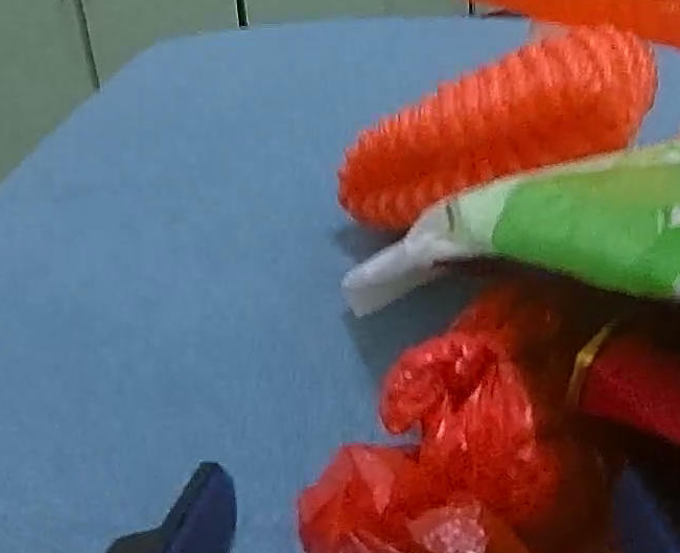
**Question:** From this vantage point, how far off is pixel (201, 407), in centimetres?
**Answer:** 18.8 cm

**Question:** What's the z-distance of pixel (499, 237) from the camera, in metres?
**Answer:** 0.142 m

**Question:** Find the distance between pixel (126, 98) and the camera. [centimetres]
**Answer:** 43.6 cm

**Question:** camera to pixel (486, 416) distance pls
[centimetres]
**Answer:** 13.0 cm

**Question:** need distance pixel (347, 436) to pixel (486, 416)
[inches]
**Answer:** 2.1 in

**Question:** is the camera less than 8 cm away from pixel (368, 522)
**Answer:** no

